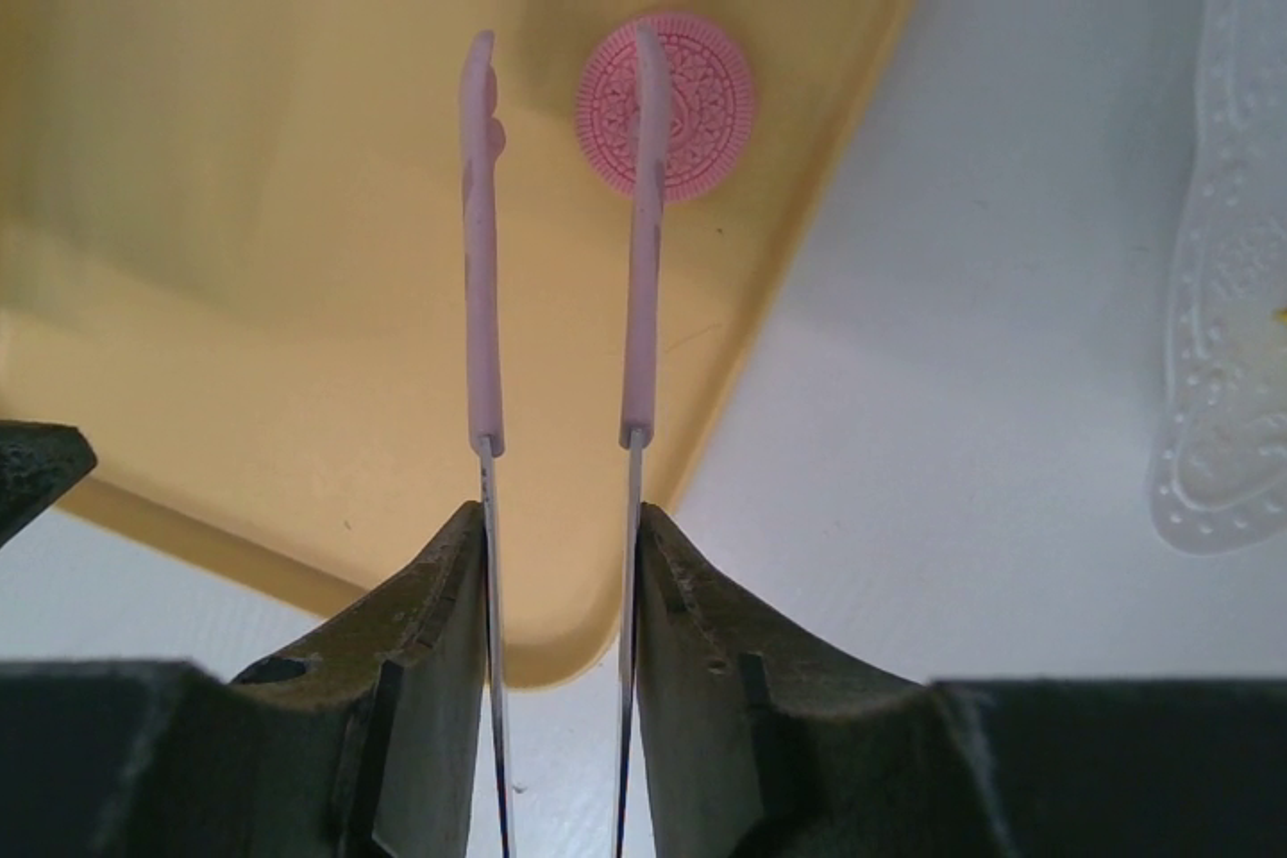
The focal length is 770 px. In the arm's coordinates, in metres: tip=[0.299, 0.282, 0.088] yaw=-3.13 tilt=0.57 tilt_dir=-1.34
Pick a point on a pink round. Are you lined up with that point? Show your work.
Pink round: pixel (692, 108)
Going straight down, the gripper lands at: (603, 400)
Gap right in the picture ≈ 0.022 m
Gap up in the picture ≈ 0.078 m
Picture right, in the arm's axes = (cos(yaw), sin(yaw)) = (cos(-3.13), sin(-3.13)) = (-1.000, -0.012)
Picture up, in the arm's axes = (-sin(yaw), cos(yaw)) = (0.012, -1.000)
Move = gap right * picture right + gap up * picture up = 0.022 * (-1.000, -0.012) + 0.078 * (0.012, -1.000) = (-0.021, -0.078) m
Target = tip + move = (0.299, 0.282) + (-0.021, -0.078) = (0.278, 0.204) m
Length of the move = sqrt((-0.021)^2 + (-0.078)^2) = 0.081 m
Lined up (within 0.02 m)? 0.081 >= 0.02, so no
